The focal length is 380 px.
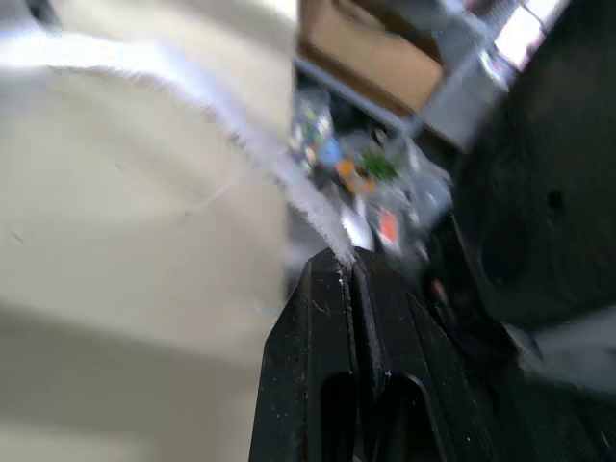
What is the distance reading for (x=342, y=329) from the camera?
2.60 inches

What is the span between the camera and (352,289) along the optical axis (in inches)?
3.15

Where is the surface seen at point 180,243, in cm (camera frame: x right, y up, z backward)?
(-4.3, -0.4, -12.6)

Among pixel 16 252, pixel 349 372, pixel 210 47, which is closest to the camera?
pixel 349 372

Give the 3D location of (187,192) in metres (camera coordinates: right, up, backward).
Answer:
(-0.045, 0.015, -0.139)

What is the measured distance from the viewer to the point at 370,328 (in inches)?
2.65

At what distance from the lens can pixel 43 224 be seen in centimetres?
10.6

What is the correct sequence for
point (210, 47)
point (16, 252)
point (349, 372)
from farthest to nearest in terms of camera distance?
point (210, 47) → point (16, 252) → point (349, 372)

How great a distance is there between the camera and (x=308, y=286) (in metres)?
0.075

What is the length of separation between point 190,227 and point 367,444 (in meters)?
0.093

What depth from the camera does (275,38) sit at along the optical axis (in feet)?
0.901

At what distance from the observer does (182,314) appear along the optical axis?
112 millimetres

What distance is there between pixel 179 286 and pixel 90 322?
0.027 metres

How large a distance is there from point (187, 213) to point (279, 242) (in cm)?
3.7

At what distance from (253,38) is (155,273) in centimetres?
20.2

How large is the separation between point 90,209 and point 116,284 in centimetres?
2.7

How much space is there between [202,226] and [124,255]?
29 millimetres

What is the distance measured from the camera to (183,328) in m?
0.110

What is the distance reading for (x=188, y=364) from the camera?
104 millimetres

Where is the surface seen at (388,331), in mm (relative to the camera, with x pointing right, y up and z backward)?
(14, -17, -66)

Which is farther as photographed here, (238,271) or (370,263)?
(238,271)

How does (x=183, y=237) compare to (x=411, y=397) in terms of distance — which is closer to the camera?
(x=411, y=397)

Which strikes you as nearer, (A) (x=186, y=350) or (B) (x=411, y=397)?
(B) (x=411, y=397)
